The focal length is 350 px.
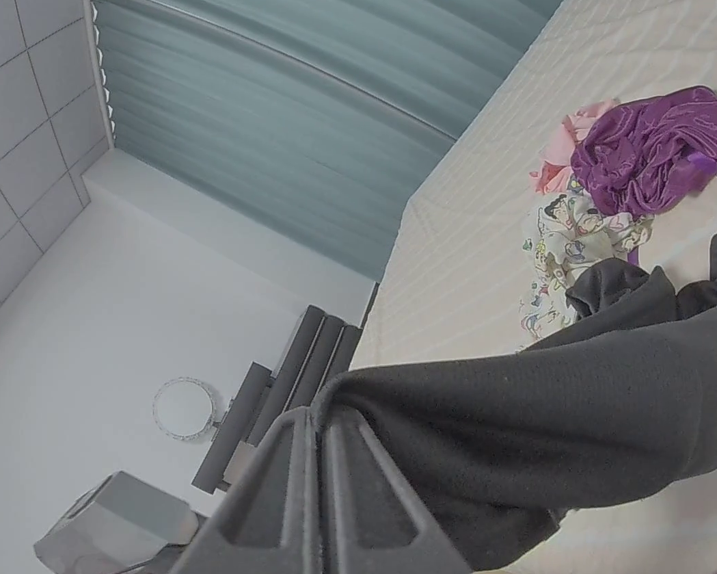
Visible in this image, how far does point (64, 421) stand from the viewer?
221.5cm

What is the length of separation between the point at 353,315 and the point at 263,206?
3.956ft

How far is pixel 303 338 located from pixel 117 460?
1796 mm

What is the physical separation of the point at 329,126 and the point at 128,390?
2550 millimetres

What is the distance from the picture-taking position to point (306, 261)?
307.1 cm

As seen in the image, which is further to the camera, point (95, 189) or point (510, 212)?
point (95, 189)

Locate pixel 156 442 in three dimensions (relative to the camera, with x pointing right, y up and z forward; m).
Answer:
(-1.549, -1.288, 2.468)

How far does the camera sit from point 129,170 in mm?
2713

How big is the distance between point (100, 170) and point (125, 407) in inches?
82.94

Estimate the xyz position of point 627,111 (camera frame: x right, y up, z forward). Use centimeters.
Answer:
(41.7, 24.3, 43.0)

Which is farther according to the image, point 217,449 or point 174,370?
point 174,370

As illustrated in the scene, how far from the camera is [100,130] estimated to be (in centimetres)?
241.0

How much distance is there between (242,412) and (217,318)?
0.890m

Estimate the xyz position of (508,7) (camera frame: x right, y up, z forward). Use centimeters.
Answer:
(69.6, 116.2, 119.7)

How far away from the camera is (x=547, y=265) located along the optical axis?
45.6 cm

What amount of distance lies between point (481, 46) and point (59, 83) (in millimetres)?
2732

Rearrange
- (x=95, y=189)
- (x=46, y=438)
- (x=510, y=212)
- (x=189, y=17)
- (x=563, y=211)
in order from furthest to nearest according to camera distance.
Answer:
(x=95, y=189) > (x=46, y=438) > (x=189, y=17) > (x=510, y=212) > (x=563, y=211)

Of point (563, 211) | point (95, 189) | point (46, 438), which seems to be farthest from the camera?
point (95, 189)

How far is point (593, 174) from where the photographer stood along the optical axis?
44.7 cm

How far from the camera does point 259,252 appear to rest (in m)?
2.937

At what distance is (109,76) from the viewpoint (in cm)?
201.5

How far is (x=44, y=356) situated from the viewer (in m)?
2.282

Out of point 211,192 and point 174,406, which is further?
point 211,192
